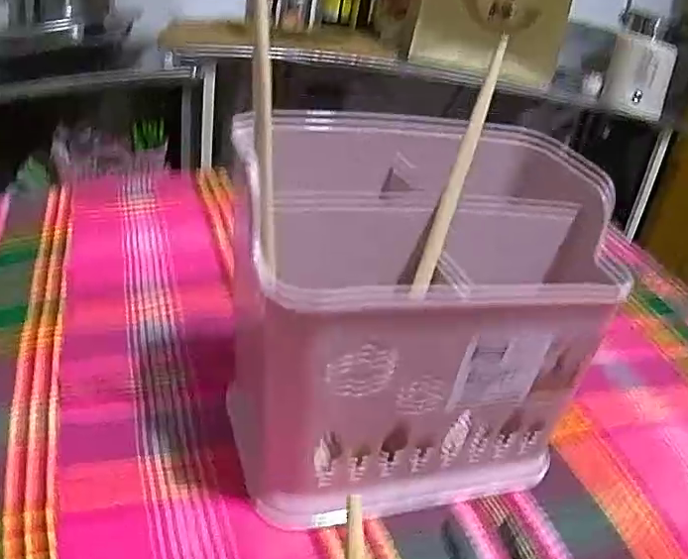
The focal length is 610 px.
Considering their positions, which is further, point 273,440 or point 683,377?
point 683,377

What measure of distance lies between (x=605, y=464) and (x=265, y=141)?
234mm

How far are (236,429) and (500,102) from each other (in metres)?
1.43

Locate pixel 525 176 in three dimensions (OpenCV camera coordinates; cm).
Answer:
(8.7, -5.4, 28.9)

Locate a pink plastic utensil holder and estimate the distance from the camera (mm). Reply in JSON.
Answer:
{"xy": [422, 337], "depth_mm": 206}

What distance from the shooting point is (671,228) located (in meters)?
1.49

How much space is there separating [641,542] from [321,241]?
7.99 inches

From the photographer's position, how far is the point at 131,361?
316 millimetres

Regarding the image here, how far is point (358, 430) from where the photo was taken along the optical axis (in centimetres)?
22.3

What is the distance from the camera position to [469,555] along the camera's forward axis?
9.13 inches

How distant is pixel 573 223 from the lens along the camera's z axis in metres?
0.26

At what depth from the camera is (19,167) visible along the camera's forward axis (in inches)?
45.46

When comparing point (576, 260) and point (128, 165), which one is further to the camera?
point (128, 165)

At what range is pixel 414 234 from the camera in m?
0.24

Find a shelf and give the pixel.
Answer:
(16, 99)

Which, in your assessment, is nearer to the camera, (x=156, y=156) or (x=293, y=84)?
(x=156, y=156)

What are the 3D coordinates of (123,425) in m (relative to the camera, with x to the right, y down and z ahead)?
(-0.106, 0.066, 0.273)

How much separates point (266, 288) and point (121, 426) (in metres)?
0.13

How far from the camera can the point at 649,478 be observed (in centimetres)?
28.6
